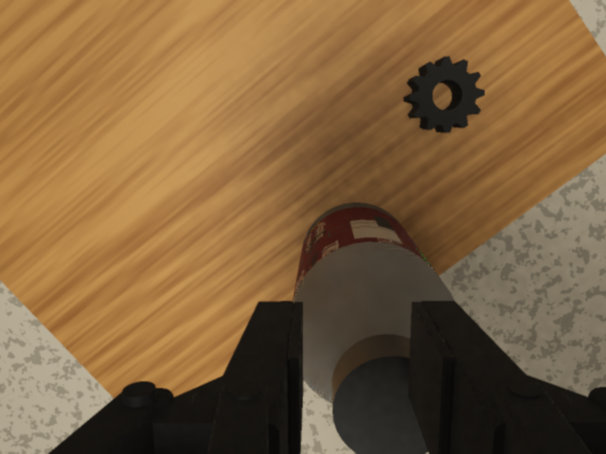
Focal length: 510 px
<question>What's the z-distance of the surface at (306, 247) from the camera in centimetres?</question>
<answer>23 cm</answer>
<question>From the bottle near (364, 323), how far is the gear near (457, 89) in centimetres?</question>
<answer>14 cm</answer>
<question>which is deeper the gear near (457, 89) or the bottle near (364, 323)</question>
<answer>the gear</answer>
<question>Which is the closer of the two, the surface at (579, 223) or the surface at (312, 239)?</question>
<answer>the surface at (312, 239)</answer>
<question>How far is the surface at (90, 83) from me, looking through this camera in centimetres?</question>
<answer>26 cm</answer>
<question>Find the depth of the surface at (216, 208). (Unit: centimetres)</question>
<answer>27 cm</answer>
